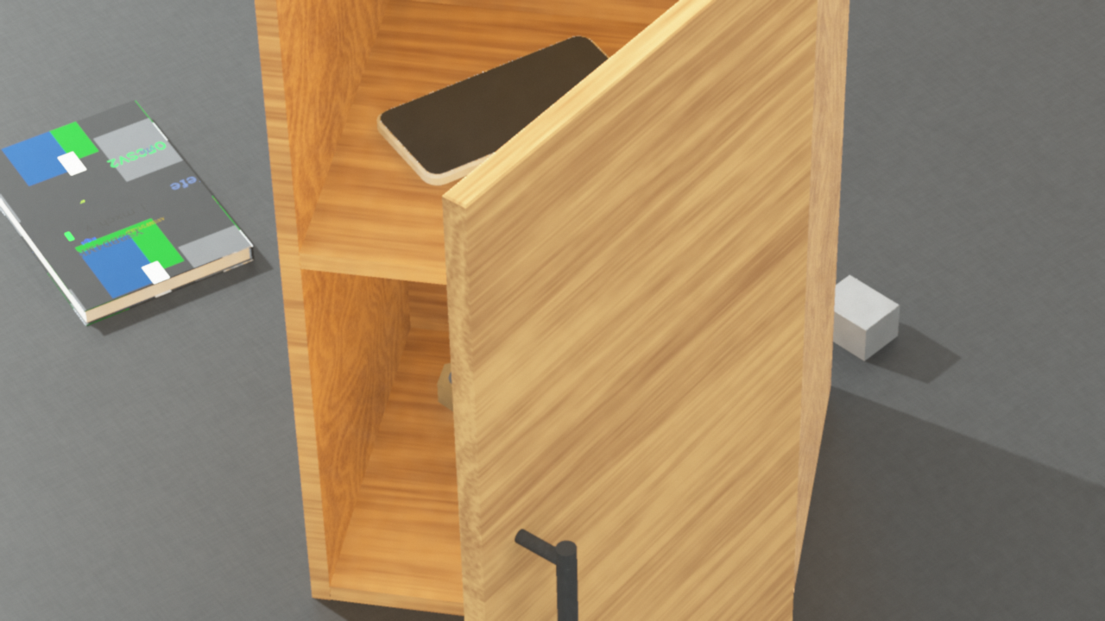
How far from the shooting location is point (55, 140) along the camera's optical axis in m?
2.471

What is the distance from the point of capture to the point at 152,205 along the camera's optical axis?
95.15 inches

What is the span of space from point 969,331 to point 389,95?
0.477m

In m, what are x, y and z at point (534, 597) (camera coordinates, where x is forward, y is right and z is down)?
(1.793, -0.009, 0.147)

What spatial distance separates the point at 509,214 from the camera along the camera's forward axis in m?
1.607

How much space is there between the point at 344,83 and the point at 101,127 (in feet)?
1.607

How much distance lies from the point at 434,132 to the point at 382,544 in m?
0.293

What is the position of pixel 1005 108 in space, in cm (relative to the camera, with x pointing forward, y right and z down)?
(249.9, 32.4, -14.5)

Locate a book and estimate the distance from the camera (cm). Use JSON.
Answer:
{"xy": [116, 213], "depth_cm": 241.2}

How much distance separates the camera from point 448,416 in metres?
2.260

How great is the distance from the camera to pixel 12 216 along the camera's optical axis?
2421 mm

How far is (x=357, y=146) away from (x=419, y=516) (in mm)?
278

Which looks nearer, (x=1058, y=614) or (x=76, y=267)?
(x=1058, y=614)

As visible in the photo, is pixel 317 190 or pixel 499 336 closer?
pixel 499 336

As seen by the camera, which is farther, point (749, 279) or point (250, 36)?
point (250, 36)

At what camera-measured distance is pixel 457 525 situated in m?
2.188

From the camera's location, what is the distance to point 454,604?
2142mm

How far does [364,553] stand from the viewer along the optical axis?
2.172m
